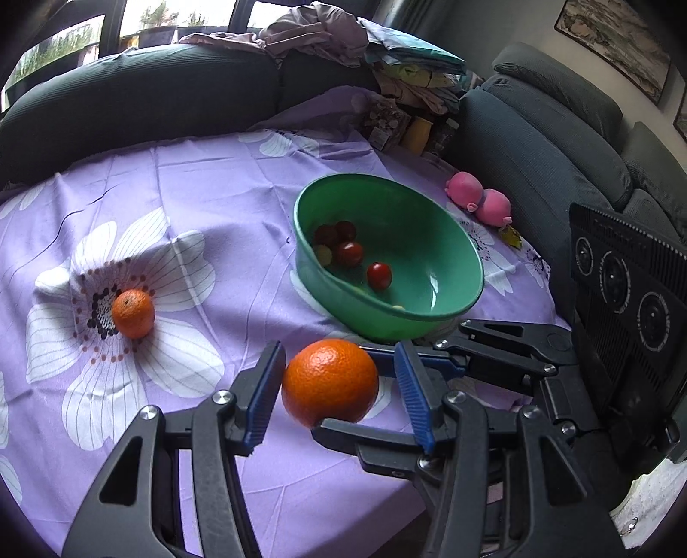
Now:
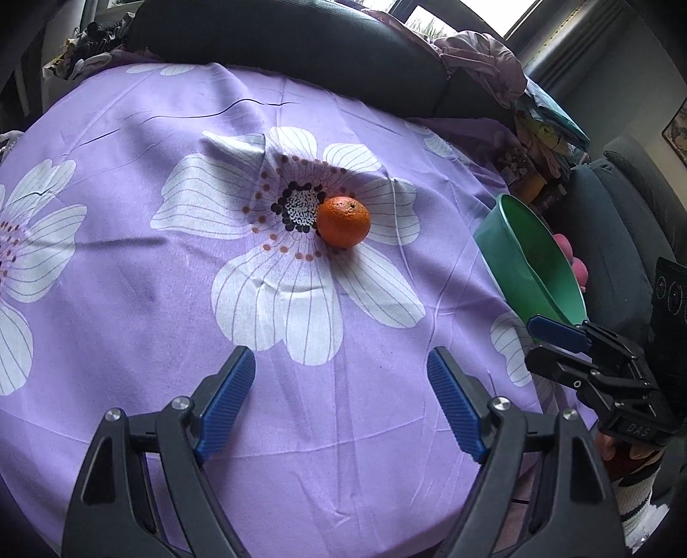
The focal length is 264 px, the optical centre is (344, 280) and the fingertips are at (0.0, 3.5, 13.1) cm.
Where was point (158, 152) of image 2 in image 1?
[18, 312]
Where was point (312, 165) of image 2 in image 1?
[102, 270]
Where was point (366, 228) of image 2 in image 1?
[147, 313]
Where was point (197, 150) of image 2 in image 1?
[33, 303]
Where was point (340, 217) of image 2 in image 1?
[120, 318]
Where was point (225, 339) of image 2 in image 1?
[76, 447]
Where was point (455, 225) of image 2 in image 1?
[256, 251]
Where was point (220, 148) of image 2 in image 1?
[45, 292]
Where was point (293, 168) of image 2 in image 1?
[90, 282]
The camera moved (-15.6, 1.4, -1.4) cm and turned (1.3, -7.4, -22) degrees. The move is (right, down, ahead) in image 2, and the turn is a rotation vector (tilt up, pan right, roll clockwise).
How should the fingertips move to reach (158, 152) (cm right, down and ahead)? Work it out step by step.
Same point in image 1: (18, 312)
Lens distortion: too large to triangulate
Depth by eye ~ 15.6 cm
Right of the camera ~ -15.2 cm
Down from the camera ~ -10.5 cm
Offset = (right, down, depth) - fingertips = (-15.2, -10.5, 15.6) - (0.0, 3.5, 13.1) = (-15.2, -14.0, 2.5) cm
Between the fingers? no
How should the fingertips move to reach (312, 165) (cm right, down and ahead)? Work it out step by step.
Same point in image 1: (102, 270)
Lens distortion: too large to triangulate
Depth by eye ~ 21.0 cm
Right of the camera ~ -2.7 cm
Down from the camera ~ -10.0 cm
Offset = (right, down, depth) - fingertips = (-2.7, -10.0, 21.0) - (0.0, 3.5, 13.1) = (-2.7, -13.5, 7.9) cm
Between the fingers? no
